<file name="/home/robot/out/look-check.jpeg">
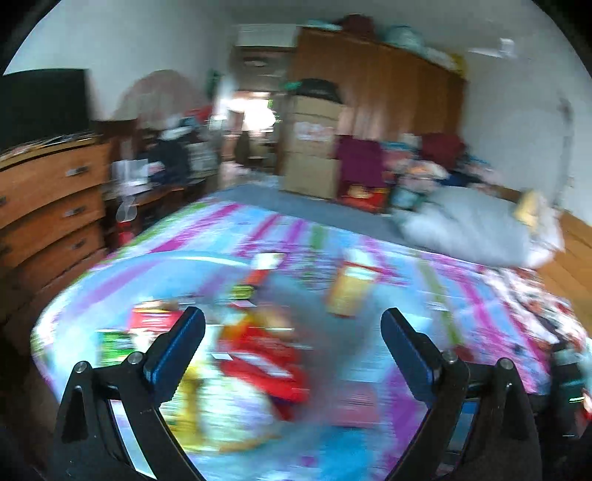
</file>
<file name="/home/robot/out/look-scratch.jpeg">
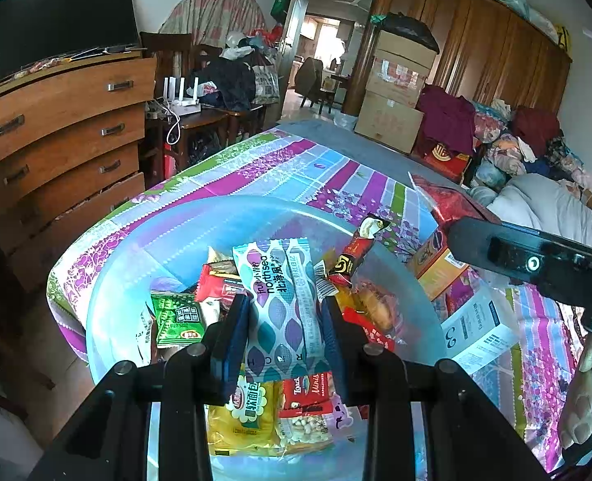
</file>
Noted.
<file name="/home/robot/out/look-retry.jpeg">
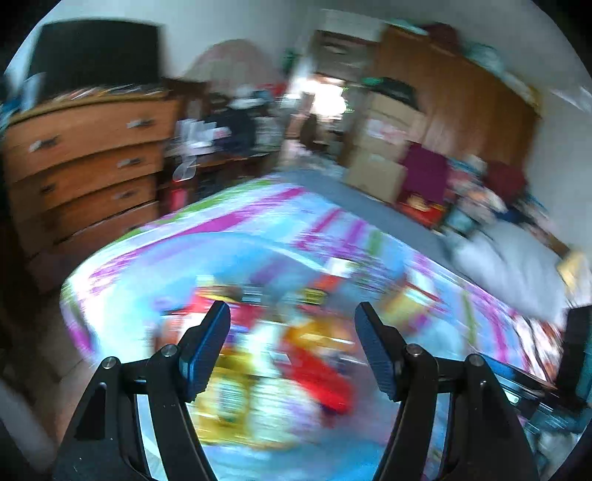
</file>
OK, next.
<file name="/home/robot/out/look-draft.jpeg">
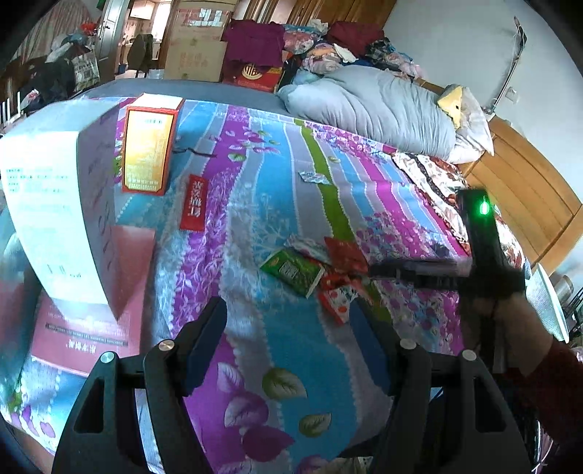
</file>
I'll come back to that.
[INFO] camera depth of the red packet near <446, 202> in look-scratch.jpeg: 93 mm.
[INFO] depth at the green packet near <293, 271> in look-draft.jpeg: 288 mm.
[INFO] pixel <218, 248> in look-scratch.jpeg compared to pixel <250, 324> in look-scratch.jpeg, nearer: Pixel <250, 324> in look-scratch.jpeg.
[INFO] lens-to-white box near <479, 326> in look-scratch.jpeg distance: 210 mm.
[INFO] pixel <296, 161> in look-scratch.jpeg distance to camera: 798 mm.
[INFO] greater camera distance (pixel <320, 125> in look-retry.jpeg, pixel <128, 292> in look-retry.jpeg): Pixel <320, 125> in look-retry.jpeg.
